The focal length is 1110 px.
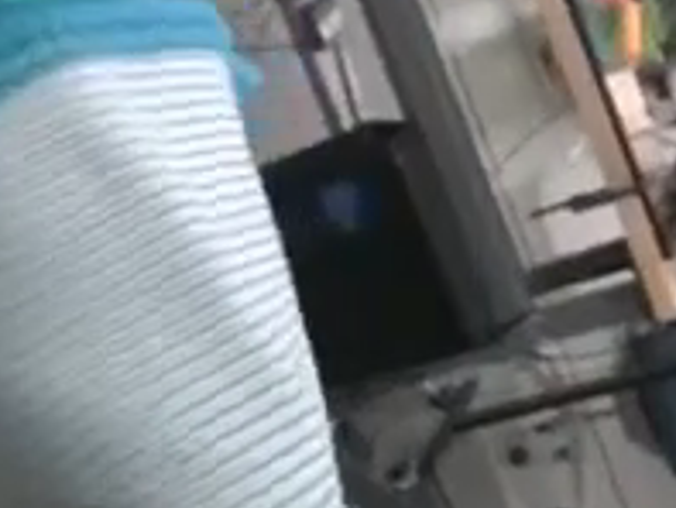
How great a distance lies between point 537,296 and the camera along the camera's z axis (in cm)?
257.1

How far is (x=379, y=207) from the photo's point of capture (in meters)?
2.32

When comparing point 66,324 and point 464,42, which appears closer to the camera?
point 66,324

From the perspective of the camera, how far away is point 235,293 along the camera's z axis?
8.0 cm

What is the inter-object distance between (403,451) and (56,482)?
293.3 cm

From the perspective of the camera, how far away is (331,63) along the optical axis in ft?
8.69

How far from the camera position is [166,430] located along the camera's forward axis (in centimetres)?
7.7

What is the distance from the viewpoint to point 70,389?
7.6 centimetres

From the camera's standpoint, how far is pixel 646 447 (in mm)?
3329

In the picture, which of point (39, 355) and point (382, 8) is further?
point (382, 8)

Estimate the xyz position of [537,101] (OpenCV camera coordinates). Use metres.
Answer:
(0.433, -0.338, 2.600)

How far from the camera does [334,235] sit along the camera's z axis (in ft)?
7.74

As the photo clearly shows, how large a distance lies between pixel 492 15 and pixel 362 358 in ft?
2.77

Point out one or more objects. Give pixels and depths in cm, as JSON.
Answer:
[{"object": "folded light blue towel", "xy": [25, 269], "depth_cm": 7.5}]

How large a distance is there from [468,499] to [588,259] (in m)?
0.98

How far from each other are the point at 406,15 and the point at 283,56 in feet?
1.30

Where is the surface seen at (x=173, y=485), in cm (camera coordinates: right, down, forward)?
(-1.2, 1.6, 7.6)
